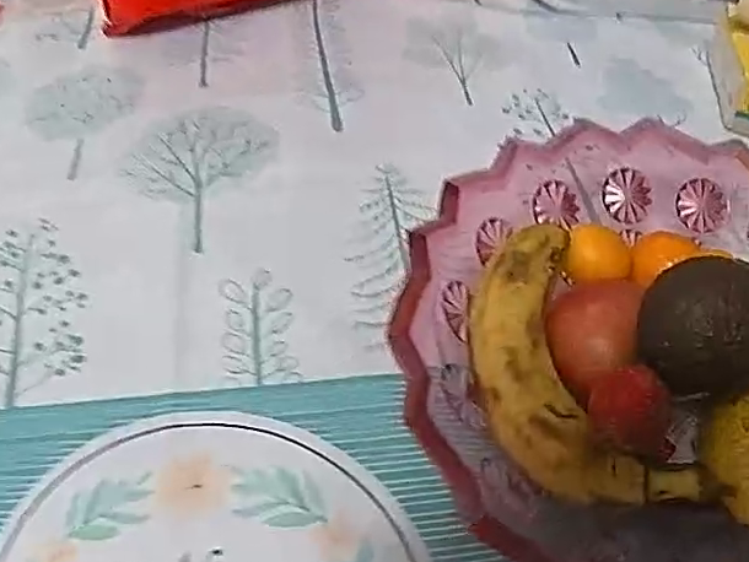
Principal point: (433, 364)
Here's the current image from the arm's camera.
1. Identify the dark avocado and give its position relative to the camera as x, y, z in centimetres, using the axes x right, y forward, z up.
(10.6, 27.0, 1.8)
